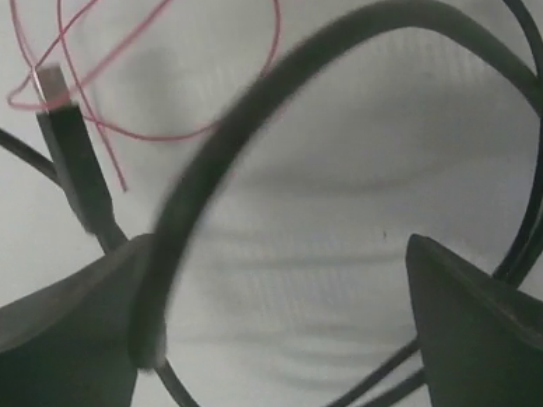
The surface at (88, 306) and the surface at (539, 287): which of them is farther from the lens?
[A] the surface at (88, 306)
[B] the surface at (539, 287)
B

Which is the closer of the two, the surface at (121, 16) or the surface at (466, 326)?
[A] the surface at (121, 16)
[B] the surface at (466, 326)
B

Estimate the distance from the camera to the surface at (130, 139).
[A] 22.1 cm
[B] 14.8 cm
A

